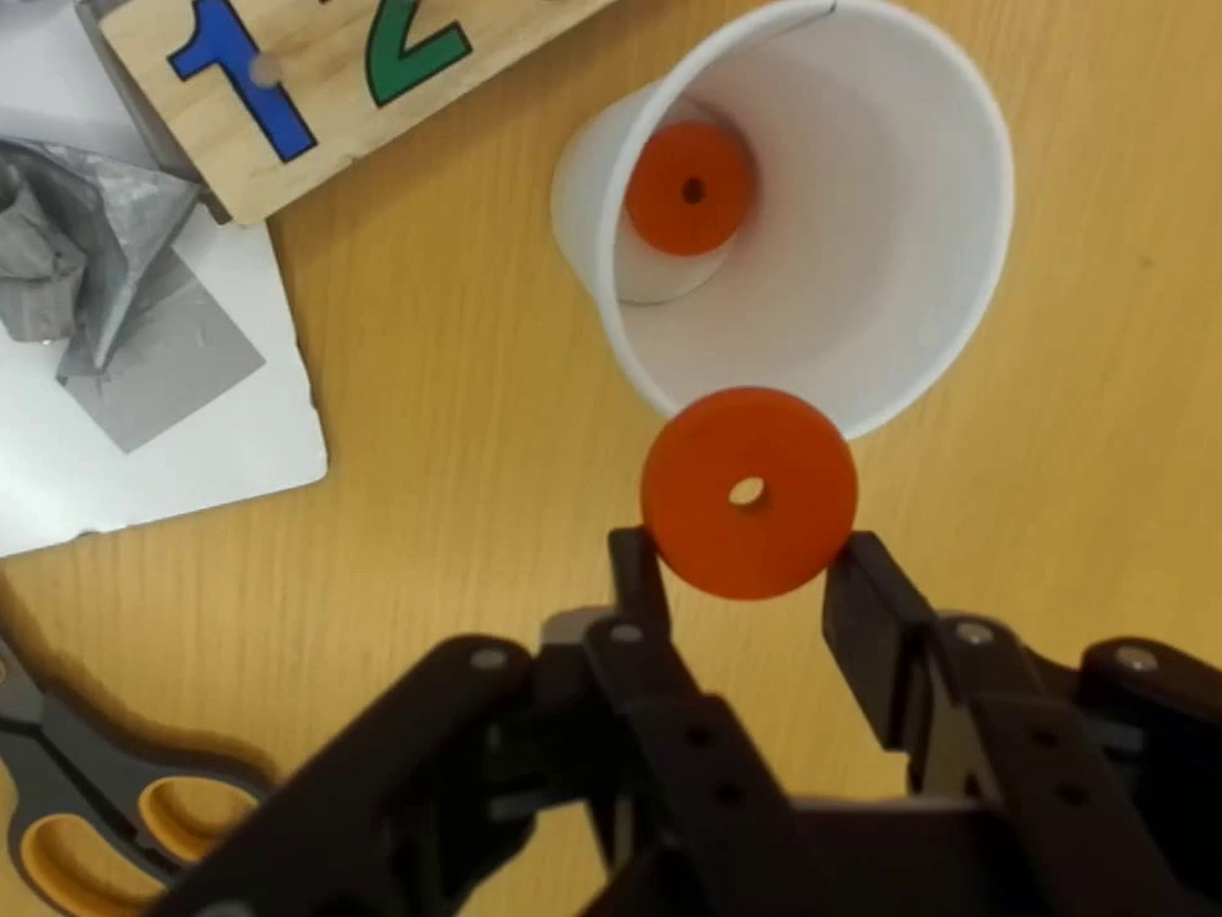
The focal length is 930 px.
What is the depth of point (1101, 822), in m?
0.084
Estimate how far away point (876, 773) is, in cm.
36.5
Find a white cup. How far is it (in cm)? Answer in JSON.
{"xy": [877, 241], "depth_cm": 21.7}
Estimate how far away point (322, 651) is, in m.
0.307
